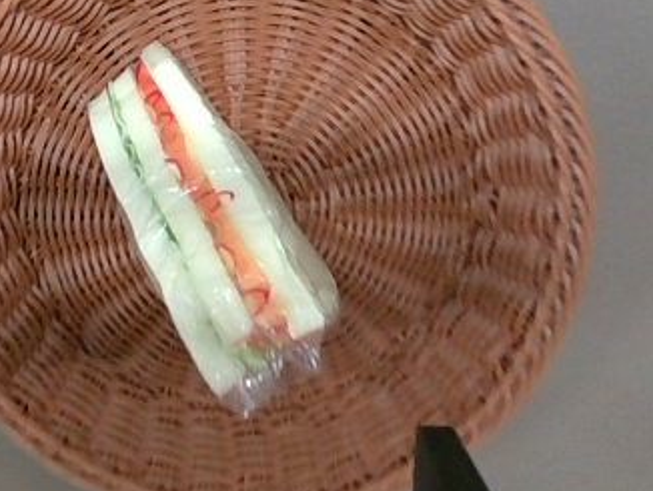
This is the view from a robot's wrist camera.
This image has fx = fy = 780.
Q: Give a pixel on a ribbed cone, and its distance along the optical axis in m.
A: The camera can't see the ribbed cone from here.
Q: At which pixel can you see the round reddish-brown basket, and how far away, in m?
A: 445,59, 0.356m
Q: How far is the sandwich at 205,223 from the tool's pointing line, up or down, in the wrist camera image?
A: Up 0.018m.
